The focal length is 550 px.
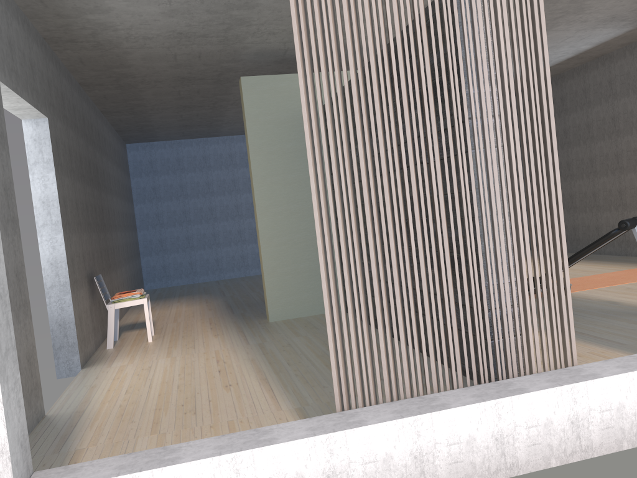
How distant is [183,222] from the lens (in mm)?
10583

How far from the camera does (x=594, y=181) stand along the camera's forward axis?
800cm

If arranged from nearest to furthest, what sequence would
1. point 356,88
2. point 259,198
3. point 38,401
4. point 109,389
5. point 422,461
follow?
point 422,461 → point 356,88 → point 38,401 → point 109,389 → point 259,198

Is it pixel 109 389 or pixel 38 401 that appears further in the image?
pixel 109 389

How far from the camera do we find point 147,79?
20.4 feet

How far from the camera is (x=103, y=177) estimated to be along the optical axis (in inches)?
276

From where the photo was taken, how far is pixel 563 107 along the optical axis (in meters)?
8.46

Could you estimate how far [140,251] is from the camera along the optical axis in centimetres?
1041

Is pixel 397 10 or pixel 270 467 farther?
pixel 397 10

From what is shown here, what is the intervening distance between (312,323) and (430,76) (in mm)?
3486

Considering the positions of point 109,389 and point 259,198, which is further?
point 259,198

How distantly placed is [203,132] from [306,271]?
520 cm

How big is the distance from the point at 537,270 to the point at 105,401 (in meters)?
2.76

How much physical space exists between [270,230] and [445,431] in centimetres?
382

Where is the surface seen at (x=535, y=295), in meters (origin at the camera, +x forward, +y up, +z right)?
(5.46, -0.56, 2.14)

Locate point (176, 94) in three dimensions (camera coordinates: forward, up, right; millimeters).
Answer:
(7010, 1838, -1806)

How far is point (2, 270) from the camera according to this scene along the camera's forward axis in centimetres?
186

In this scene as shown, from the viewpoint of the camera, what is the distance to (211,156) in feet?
35.0

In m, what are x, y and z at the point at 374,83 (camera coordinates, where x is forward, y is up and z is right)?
(2.19, 0.62, 0.22)

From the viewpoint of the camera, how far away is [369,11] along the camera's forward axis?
2.20 meters

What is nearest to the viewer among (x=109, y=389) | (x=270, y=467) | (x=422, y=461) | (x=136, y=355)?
(x=270, y=467)

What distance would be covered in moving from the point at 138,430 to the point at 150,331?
2477mm

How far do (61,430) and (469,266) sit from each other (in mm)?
2421
